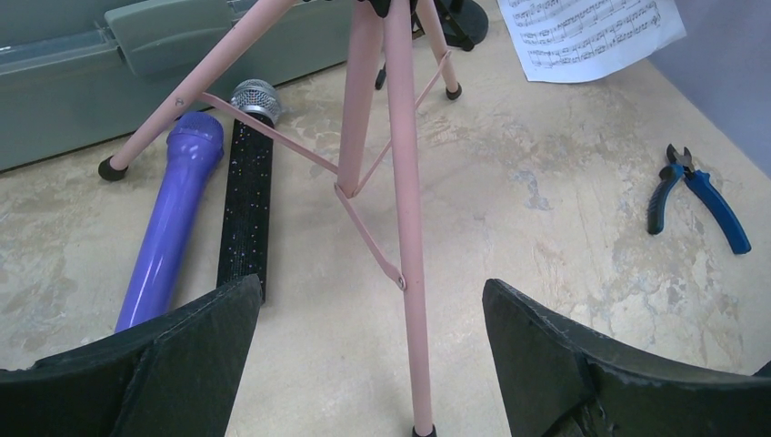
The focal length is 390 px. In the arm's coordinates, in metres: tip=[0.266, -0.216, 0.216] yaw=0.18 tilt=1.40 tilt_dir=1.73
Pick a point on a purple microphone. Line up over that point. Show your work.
Purple microphone: at (172, 222)
Where the gripper would land: (342, 380)
Error right in the image: about -0.151 m
Error up in the image: about 0.112 m
Image right, in the arm's axes = (cos(yaw), sin(yaw)) = (cos(0.18), sin(0.18)) = (0.984, 0.179)
Image up, in the arm's axes = (-sin(yaw), cos(yaw)) = (-0.179, 0.984)
Move = error right * image right + error up * image up = -0.151 * (0.984, 0.179) + 0.112 * (-0.179, 0.984) = (-0.169, 0.083) m
Target = tip + move = (0.266, -0.216) + (-0.169, 0.083) = (0.097, -0.133) m
Distance to move = sqrt((-0.169)^2 + 0.083^2) = 0.188 m
Lined up before the move (within 0.02 m)? 0.188 >= 0.02, so no
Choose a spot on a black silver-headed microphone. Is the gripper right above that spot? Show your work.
Black silver-headed microphone: at (248, 196)
Where the gripper would land: (342, 380)
Error right in the image: about -0.095 m
Error up in the image: about 0.143 m
Image right, in the arm's axes = (cos(yaw), sin(yaw)) = (cos(0.18), sin(0.18)) = (0.984, 0.179)
Image up, in the arm's axes = (-sin(yaw), cos(yaw)) = (-0.179, 0.984)
Move = error right * image right + error up * image up = -0.095 * (0.984, 0.179) + 0.143 * (-0.179, 0.984) = (-0.119, 0.124) m
Target = tip + move = (0.266, -0.216) + (-0.119, 0.124) = (0.147, -0.092) m
Distance to move = sqrt((-0.119)^2 + 0.124^2) = 0.172 m
Lined up (within 0.02 m)? 0.172 >= 0.02, so no
